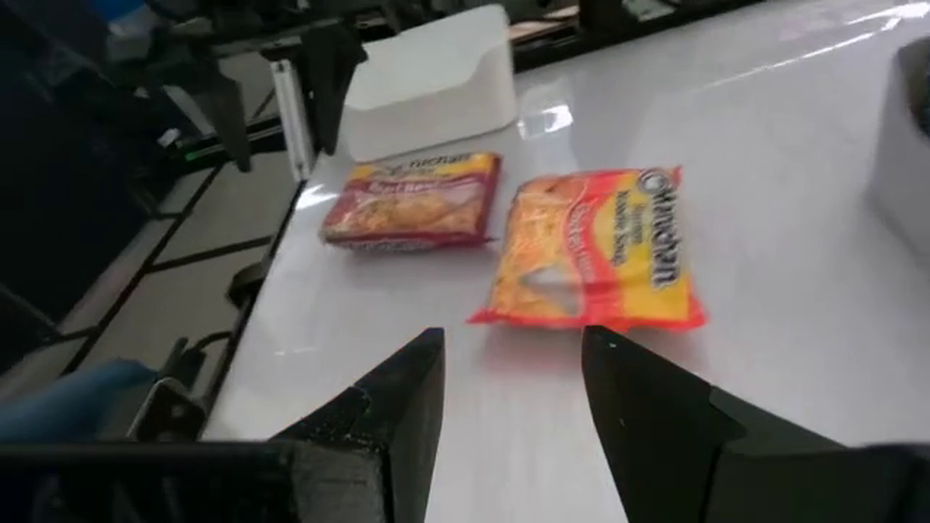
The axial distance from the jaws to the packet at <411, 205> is 0.24 m.
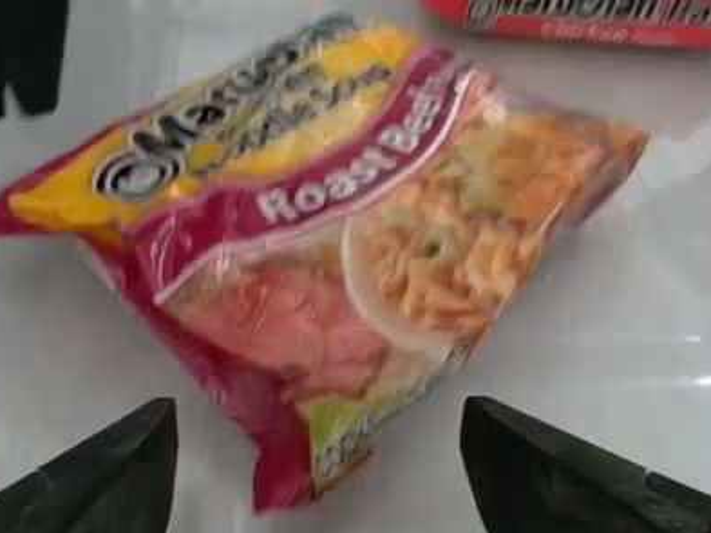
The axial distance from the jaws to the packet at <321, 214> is 0.03 m.
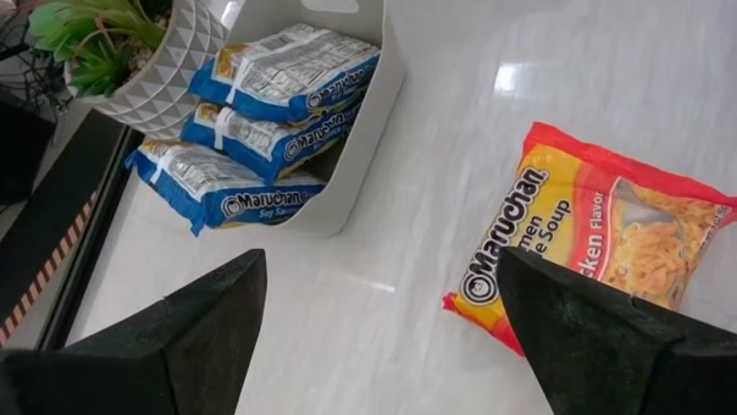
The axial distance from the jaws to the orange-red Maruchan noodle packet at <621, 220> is 0.11 m.
